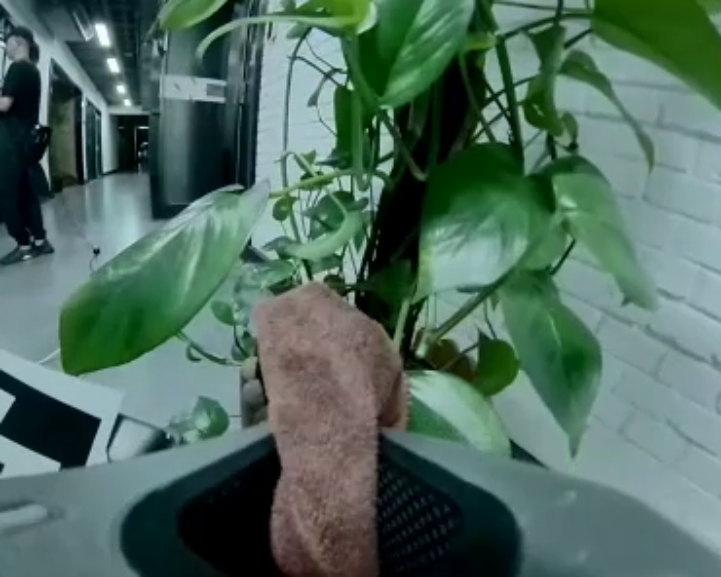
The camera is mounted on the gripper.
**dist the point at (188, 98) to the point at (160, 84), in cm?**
about 30.1 cm

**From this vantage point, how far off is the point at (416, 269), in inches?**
about 12.3 in

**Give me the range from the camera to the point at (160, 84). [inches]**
about 81.0 in

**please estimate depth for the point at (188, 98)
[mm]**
about 2232 mm

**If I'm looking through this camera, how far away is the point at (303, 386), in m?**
about 0.087 m

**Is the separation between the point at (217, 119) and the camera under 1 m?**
nope

